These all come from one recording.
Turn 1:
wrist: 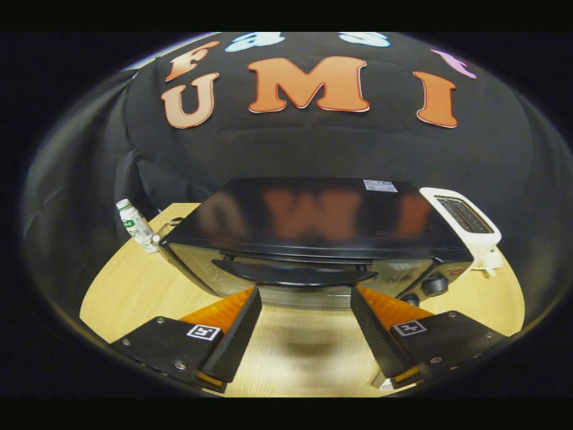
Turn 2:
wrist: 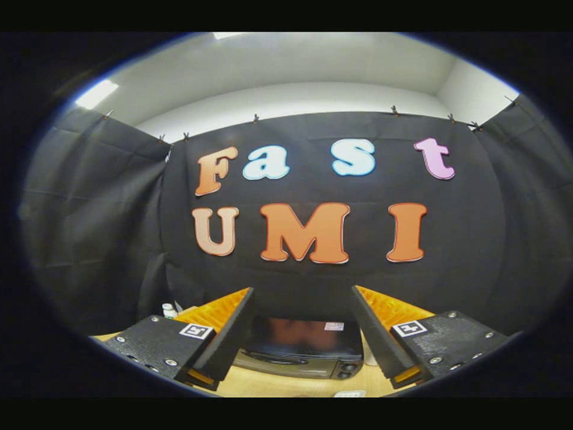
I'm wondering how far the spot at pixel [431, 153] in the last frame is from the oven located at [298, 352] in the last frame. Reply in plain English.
The distance separating the oven located at [298, 352] in the last frame and the spot at pixel [431, 153] in the last frame is roughly 105.3 cm.
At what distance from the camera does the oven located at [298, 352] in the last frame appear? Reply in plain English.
The oven located at [298, 352] in the last frame sits 44.0 cm from the camera.
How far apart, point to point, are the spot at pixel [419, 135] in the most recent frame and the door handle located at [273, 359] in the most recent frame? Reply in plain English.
The 3D distance between the spot at pixel [419, 135] in the most recent frame and the door handle located at [273, 359] in the most recent frame comes to 120.0 cm.
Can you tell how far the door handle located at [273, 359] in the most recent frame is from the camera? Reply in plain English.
In camera coordinates, the door handle located at [273, 359] in the most recent frame has a depth of 43.8 cm.
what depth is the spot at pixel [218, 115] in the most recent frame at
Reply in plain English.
Measured from the camera, the spot at pixel [218, 115] in the most recent frame is 127.0 cm away.
